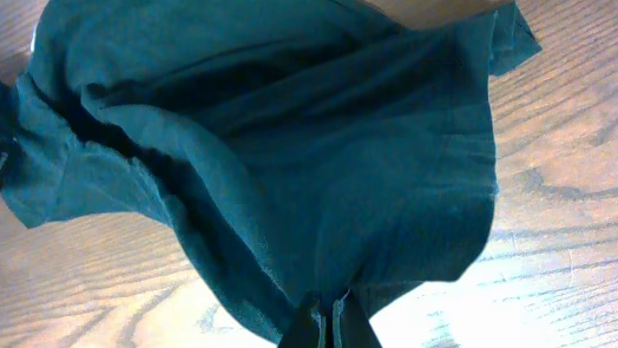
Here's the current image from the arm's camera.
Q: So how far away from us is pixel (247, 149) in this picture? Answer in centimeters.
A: 31.1
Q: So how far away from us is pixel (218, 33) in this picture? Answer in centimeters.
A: 32.4
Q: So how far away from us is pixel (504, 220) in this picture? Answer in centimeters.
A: 28.5
